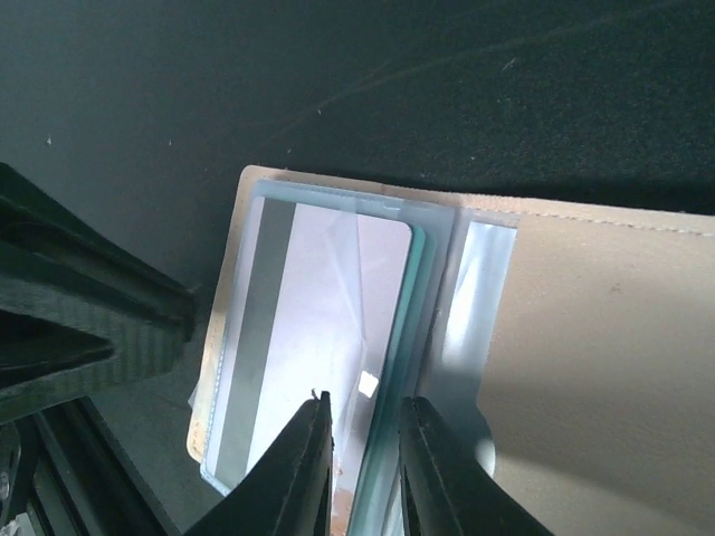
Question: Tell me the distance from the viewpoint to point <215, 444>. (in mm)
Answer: Close to 136 millimeters.

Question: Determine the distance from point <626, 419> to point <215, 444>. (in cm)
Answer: 11.4 centimeters

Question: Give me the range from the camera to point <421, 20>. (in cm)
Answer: I'd say 11.5 centimeters.

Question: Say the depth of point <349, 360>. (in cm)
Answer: Somewhere near 10.7 centimeters.

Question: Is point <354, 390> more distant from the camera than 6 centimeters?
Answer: Yes.

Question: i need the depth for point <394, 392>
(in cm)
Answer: The depth is 9.9 centimeters.

